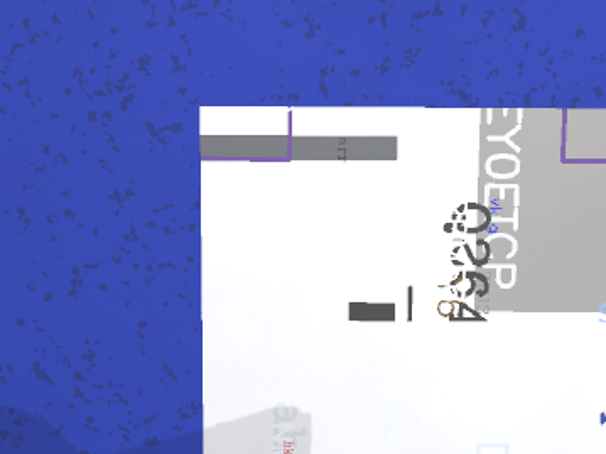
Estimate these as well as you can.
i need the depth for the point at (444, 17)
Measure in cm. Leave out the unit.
32.2
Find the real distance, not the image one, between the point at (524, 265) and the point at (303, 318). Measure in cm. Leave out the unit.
7.9
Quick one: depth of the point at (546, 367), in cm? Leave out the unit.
33.5
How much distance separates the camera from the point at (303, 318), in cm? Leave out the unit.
33.4
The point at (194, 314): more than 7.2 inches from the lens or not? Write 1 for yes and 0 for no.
1
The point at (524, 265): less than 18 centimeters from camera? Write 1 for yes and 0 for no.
0
